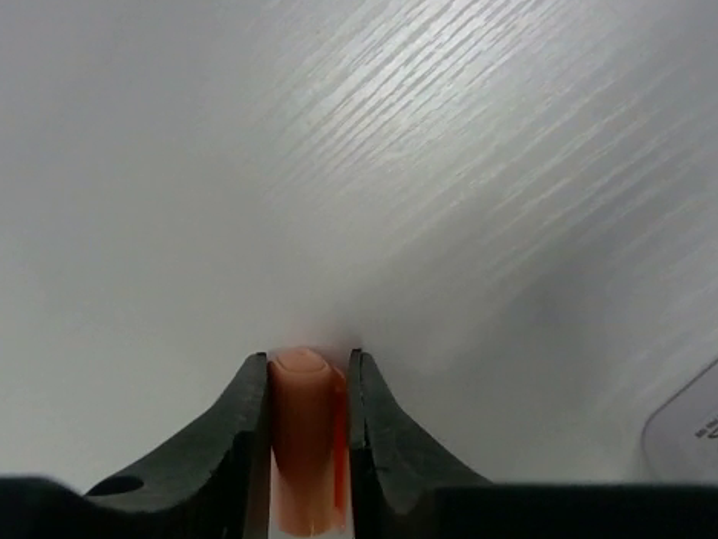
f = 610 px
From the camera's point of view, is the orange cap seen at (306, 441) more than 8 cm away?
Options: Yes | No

Yes

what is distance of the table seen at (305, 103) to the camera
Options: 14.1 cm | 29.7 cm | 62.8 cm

14.1 cm

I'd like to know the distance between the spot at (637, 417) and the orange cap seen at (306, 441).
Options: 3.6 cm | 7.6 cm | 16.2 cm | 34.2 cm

7.6 cm

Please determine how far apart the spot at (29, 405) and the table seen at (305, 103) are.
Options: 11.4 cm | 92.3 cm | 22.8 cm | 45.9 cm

11.4 cm

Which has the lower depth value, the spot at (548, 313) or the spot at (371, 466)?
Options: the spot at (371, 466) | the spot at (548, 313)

the spot at (371, 466)

